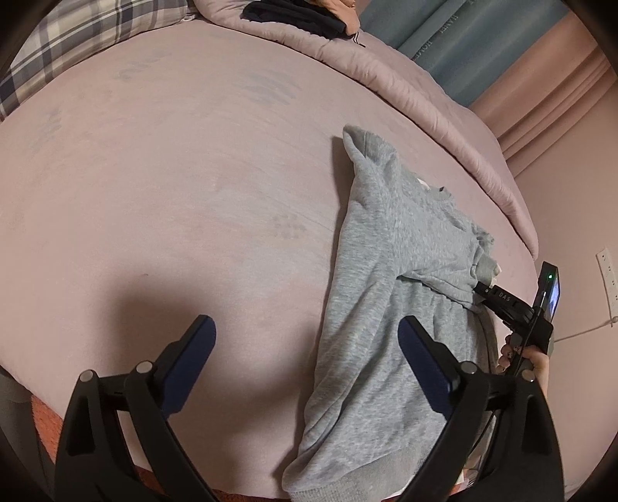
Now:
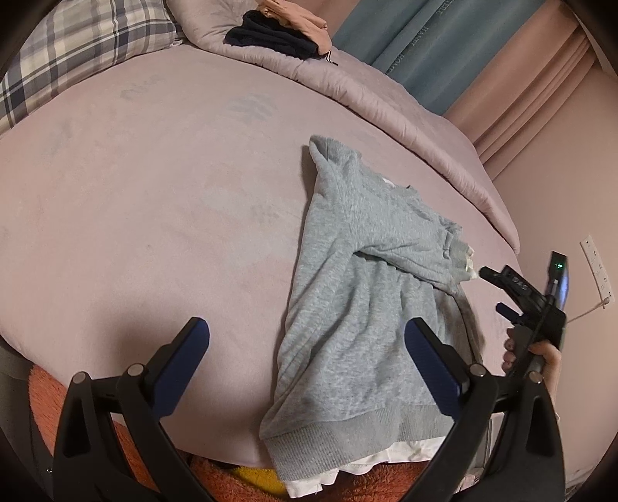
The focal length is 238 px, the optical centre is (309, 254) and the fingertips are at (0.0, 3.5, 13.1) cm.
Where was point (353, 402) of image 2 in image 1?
[378, 444]
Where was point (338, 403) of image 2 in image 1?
[363, 448]
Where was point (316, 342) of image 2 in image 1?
[349, 392]
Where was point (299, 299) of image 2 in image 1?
[333, 343]
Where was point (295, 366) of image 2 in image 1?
[325, 422]
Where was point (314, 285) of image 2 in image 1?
[352, 329]
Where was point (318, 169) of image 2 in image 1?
[357, 171]
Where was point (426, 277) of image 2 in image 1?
[458, 298]
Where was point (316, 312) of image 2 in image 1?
[353, 362]
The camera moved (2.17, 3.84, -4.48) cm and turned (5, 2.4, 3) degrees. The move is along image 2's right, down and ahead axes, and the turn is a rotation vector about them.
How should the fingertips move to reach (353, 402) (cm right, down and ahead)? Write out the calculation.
Same point in image 1: (378, 444)
Lens distortion: too large to triangulate
Depth by eye ≈ 17.8 cm
Right of the camera ≈ 3.9 cm
Down from the camera ≈ 13.2 cm
Offset = (right, down, depth) − fingertips = (3.9, 13.2, 17.8) − (0.0, 3.5, 13.1) = (3.9, 9.7, 4.7) cm
Between the fingers? no
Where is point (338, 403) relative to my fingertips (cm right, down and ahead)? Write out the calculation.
Same point in image 1: (363, 448)
Lens distortion: too large to triangulate
Depth by eye ≈ 17.2 cm
Right of the camera ≈ 2.5 cm
Down from the camera ≈ 12.7 cm
Offset = (right, down, depth) − fingertips = (2.5, 12.7, 17.2) − (0.0, 3.5, 13.1) = (2.5, 9.2, 4.1) cm
Between the fingers? no
